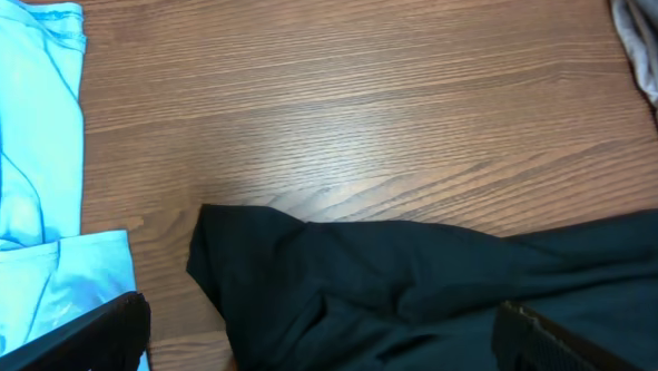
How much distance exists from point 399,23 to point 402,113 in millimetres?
100

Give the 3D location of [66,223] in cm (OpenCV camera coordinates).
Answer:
(-24.6, 3.5, 33.1)

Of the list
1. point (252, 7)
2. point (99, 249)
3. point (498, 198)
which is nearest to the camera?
point (99, 249)

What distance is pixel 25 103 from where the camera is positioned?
325 mm

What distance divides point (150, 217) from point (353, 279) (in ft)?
0.69

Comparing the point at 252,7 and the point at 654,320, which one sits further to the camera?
the point at 654,320

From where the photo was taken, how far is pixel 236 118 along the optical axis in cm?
36.7

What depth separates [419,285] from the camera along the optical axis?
381mm

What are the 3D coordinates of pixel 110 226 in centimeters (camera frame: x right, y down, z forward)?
(-21.1, 4.0, 34.3)

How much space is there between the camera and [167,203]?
353 millimetres

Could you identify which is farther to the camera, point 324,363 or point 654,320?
point 654,320

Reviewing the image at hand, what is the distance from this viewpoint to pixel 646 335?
1.404 ft

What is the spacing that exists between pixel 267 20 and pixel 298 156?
14.6 cm

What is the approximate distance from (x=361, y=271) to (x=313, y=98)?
18.5cm

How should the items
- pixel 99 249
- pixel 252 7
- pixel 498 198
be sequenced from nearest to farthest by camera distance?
pixel 99 249 < pixel 252 7 < pixel 498 198

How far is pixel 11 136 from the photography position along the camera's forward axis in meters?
0.32

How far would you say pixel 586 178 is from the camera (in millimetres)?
428

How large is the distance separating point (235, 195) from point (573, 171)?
15.28 inches

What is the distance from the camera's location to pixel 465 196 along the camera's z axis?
0.40 metres

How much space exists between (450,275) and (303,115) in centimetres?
23.1

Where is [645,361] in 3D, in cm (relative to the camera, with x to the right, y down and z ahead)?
(36.9, 20.5, 42.6)

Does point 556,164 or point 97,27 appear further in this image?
point 556,164

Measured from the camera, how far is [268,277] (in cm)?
34.9
